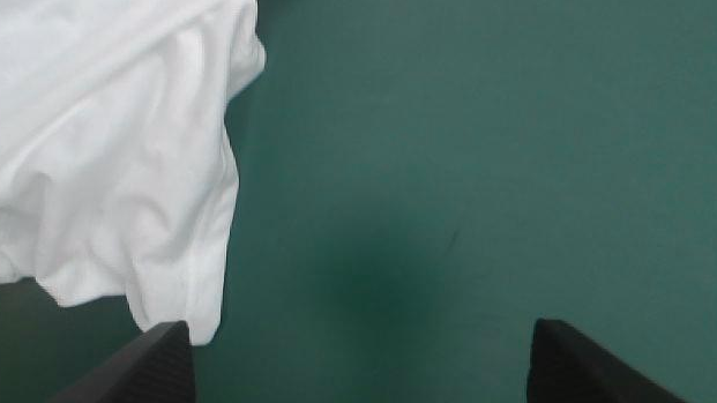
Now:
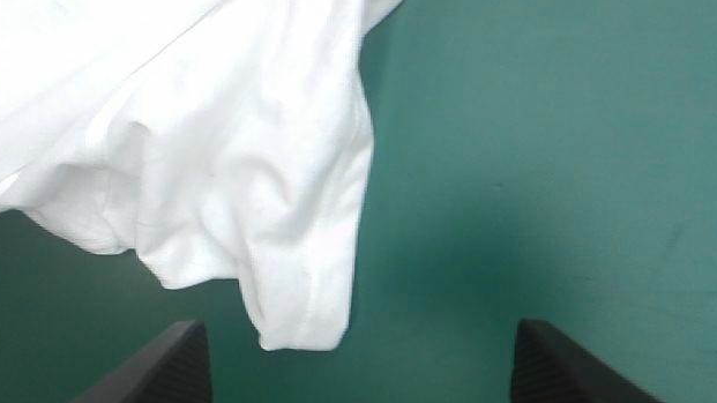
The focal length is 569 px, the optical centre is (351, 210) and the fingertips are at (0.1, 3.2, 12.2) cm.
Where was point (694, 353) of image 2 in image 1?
[468, 318]
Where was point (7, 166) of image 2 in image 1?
out of view
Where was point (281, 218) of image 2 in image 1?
[162, 242]
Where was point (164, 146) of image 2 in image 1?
[61, 190]
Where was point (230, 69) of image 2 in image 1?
[115, 129]
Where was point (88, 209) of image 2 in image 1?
out of view
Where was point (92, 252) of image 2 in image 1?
out of view
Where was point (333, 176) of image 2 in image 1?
[205, 208]
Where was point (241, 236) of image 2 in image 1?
[128, 258]
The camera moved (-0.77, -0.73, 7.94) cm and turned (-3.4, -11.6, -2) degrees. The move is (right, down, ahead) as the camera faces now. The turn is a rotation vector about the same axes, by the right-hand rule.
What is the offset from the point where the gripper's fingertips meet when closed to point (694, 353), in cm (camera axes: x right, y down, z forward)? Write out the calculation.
Same point in image 1: (468, 318)
Lens distortion: small
Corrected for the turn = (468, 318) rotated by (3.4, 11.6, 2) degrees = (590, 295)
Shift in x = 590 - 694 = -104 px
Pixels from centre = 590 - 351 = 239 px
Depth = (focal length * move right - pixels from centre * move ahead) / shift = (569 * (-0.77) - 239 * 7.94) / (-104) = (-438.13 - 1897.66) / (-104) = -2335.79 / (-104) = 22.5 cm
Right of the camera: about 13.4 cm
Down from the camera: about 5.6 cm
From the fingertips = (right, down, depth) - fingertips = (13.4, 5.6, 22.5) - (0.1, 3.2, 12.2) = (13.3, 2.4, 10.3) cm
If I closed now, would that point be between the fingertips? no
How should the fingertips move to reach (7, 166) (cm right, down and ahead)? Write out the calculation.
Same point in image 1: out of view, so can't triangulate
Depth: about 24.6 cm
Right of the camera: about -14.7 cm
Down from the camera: about -1.9 cm
From the fingertips = (right, down, depth) - fingertips = (-14.7, -1.9, 24.6) - (0.1, 3.2, 12.2) = (-14.8, -5.1, 12.4) cm
If I closed now, would that point be between the fingertips? no
